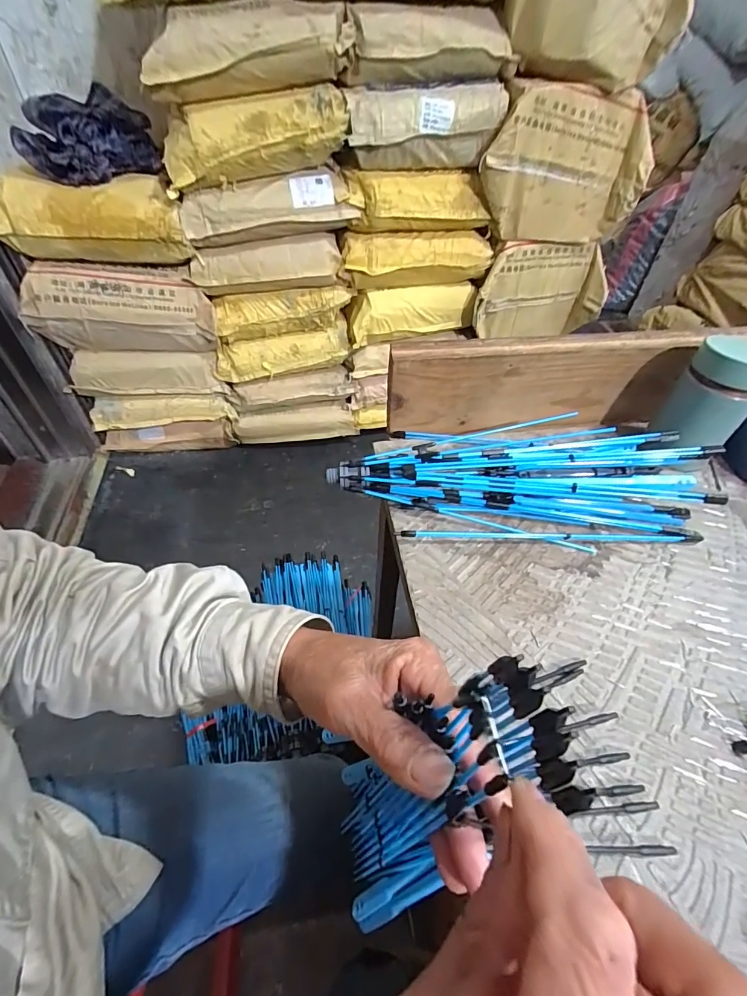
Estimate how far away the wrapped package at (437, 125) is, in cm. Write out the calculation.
Endpoints: (349, 118), (508, 109)
Actual size ~ 38.6 cm
Size in pixels = sqrt((508 - 349)**2 + (118 - 109)**2) = 159 px
Focal length ~ 430 px
Distance from the camera = focal length * actual size / size in pixels = 430 * 38.6 / 159 = 104.4 cm
